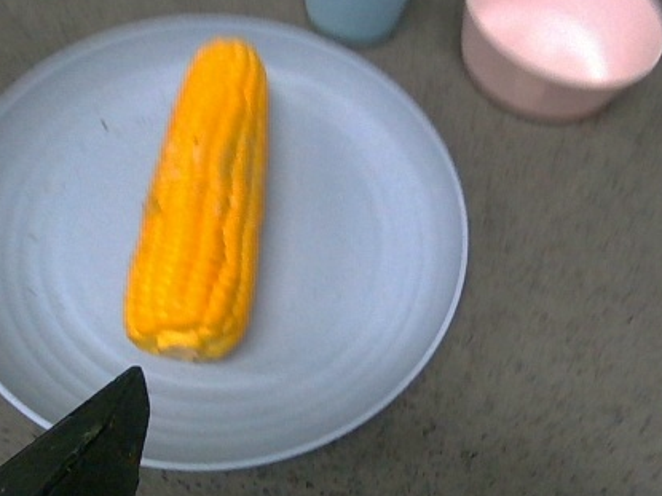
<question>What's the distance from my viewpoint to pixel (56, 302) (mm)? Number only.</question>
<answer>274</answer>
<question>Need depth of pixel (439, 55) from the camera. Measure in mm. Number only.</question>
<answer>385</answer>
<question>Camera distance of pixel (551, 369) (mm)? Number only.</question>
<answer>293</answer>
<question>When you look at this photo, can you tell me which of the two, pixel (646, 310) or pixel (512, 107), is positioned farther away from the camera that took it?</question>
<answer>pixel (512, 107)</answer>
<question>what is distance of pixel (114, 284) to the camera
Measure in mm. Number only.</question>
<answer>281</answer>
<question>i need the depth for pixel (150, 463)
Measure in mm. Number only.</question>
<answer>227</answer>
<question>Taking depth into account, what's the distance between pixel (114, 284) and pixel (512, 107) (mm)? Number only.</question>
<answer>237</answer>
